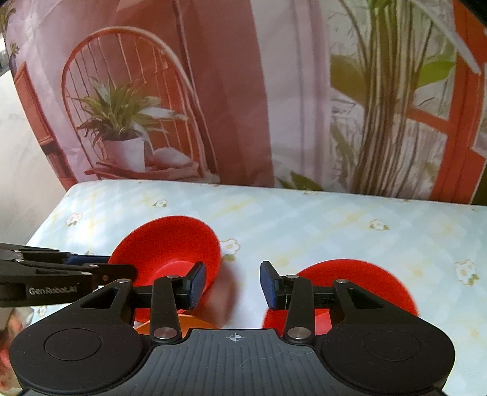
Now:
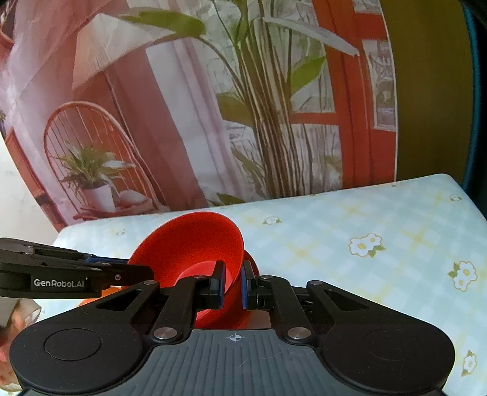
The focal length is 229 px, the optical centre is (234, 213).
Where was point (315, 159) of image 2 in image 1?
[417, 162]
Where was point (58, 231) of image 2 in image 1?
[65, 188]
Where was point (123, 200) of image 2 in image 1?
[157, 159]
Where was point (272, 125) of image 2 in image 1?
[387, 112]
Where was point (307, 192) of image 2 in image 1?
[394, 194]
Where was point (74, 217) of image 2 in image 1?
[85, 172]
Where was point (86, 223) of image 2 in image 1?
[104, 183]
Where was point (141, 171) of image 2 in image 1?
[195, 126]
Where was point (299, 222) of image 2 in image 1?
[407, 233]
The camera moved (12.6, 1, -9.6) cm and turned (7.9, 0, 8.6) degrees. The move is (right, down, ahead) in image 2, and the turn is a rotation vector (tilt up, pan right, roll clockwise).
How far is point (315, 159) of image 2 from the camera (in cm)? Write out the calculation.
In image 1: (417, 162)
Lens distortion: too large to triangulate
Estimated depth ≈ 36.3 cm
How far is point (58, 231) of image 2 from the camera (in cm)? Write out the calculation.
In image 1: (65, 188)
Lens distortion: too large to triangulate
Estimated depth ≈ 81.9 cm
